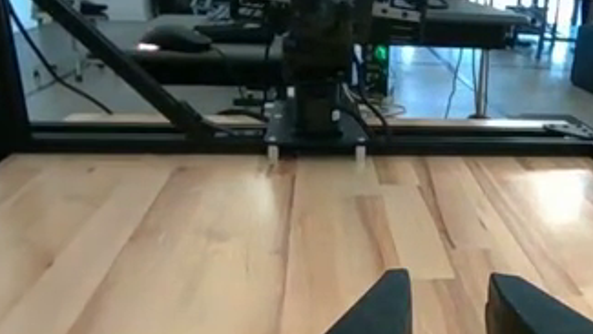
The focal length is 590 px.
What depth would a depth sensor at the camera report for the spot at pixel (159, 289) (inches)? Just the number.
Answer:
18.1
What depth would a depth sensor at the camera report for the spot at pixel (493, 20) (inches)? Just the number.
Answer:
41.6
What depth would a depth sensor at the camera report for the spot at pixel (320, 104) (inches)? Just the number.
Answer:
29.0
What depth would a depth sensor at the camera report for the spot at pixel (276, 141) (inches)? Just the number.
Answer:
28.8
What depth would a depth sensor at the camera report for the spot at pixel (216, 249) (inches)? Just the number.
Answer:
20.4
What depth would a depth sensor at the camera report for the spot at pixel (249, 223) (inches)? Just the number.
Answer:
22.2
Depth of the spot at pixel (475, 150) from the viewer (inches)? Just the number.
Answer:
29.5
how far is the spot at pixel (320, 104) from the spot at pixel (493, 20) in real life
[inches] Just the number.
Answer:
19.7
